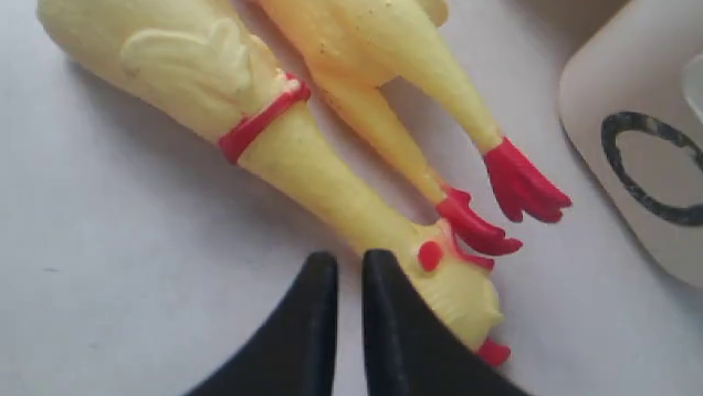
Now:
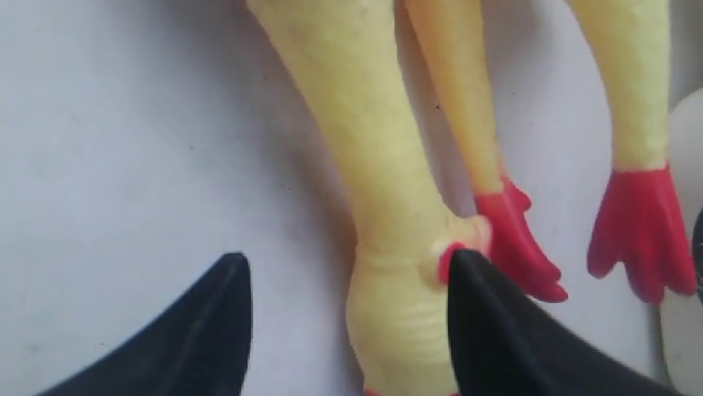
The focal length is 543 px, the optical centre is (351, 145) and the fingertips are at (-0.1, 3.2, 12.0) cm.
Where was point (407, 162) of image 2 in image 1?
[369, 207]
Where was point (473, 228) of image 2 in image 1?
[437, 228]
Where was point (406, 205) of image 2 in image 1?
[382, 234]
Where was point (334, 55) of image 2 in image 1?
[298, 170]
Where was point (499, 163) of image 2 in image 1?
[436, 180]
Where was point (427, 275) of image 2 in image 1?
[417, 270]
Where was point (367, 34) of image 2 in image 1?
[308, 151]
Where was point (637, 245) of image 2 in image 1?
[519, 192]
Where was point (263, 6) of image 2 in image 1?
[247, 163]
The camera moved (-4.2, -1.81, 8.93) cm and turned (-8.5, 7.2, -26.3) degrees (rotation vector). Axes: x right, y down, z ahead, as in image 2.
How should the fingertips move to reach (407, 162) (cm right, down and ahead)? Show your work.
Same point in image 1: (369, 207)
Lens distortion: small
Without the rotation = (369, 207) rotated by (8.5, -7.2, 26.3) degrees = (292, 115)
Parallax in x = 292 − 407 = -115 px
Pixels from centre = 292 − 351 = -59 px
Depth = (focal length × move right − pixels from centre × move ahead) / parallax = (543 × (-4.2) − (-59) × 8.93) / (-115) = (-2280.6 − (-526.87)) / (-115) = -1753.73 / (-115) = 15.2 cm
Right of the camera = (x − centre x) × depth / focal length = (407 − 351) × 15.2 / 543 = 1.6 cm
Down from the camera = (y − centre y) × depth / focal length = (162 − 145) × 15.2 / 543 = 0.5 cm
From the fingertips = (right, down, depth) − fingertips = (1.6, 0.5, 15.2) − (-0.1, 3.2, 12.0) = (1.7, -2.7, 3.2) cm
If I closed now, would that point be between the fingertips? no
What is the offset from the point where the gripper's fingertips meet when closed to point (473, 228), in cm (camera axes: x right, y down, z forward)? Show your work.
Same point in image 1: (437, 228)
Lens distortion: small
Without the rotation = (437, 228) rotated by (8.5, -7.2, 26.3) degrees = (343, 163)
Parallax in x = 343 − 473 = -130 px
Pixels from centre = 343 − 351 = -8 px
Depth = (focal length × move right − pixels from centre × move ahead) / parallax = (543 × (-4.2) − (-8) × 8.93) / (-130) = (-2280.6 − (-71.44)) / (-130) = -2209.16 / (-130) = 17.0 cm
Right of the camera = (x − centre x) × depth / focal length = (473 − 351) × 17.0 / 543 = 3.8 cm
Down from the camera = (y − centre y) × depth / focal length = (228 − 145) × 17.0 / 543 = 2.6 cm
From the fingertips = (right, down, depth) − fingertips = (3.8, 2.6, 17.0) − (-0.1, 3.2, 12.0) = (3.9, -0.6, 5.0) cm
If I closed now, would that point be between the fingertips? no
